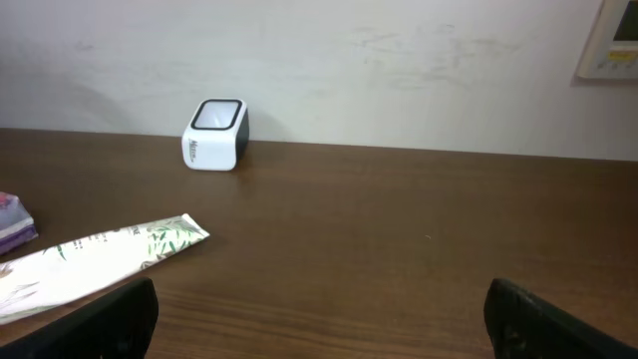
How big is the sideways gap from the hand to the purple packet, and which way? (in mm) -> left by 340
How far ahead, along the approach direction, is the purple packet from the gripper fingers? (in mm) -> 231
